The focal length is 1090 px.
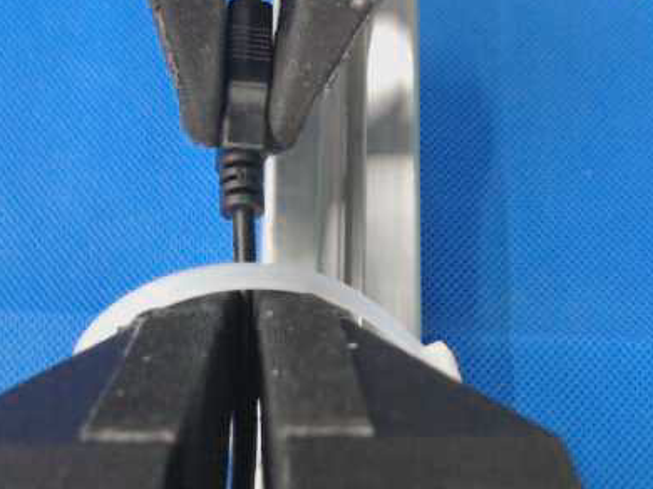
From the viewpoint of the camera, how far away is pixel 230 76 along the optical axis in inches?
5.53

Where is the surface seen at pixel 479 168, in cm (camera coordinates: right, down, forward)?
(3.4, -1.7, 24.7)

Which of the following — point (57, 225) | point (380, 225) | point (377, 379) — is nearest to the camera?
point (377, 379)

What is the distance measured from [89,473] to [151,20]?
19.7cm

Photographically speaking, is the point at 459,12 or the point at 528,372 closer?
the point at 528,372

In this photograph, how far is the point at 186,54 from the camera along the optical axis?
13.3cm

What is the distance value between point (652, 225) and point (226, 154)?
0.406ft

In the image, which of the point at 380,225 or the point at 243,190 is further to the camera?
the point at 380,225

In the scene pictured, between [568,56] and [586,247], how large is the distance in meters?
0.050

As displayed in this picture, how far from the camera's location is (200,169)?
243mm

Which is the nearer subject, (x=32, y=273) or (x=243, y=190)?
(x=243, y=190)

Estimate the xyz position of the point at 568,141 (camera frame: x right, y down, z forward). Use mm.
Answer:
(54, -23, 250)

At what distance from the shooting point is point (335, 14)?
130mm

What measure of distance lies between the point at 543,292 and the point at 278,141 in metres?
0.099

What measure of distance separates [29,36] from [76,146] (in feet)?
0.109

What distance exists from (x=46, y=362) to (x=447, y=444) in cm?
15.4

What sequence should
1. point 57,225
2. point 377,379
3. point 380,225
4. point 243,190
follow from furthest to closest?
point 57,225 > point 380,225 > point 243,190 > point 377,379

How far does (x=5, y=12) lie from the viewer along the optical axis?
0.259 m

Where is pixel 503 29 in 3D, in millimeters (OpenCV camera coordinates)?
(42, -51, 263)

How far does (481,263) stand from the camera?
23.6 cm

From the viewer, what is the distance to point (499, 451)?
82mm

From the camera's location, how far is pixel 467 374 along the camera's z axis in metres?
0.226

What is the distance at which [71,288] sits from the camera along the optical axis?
9.00 inches
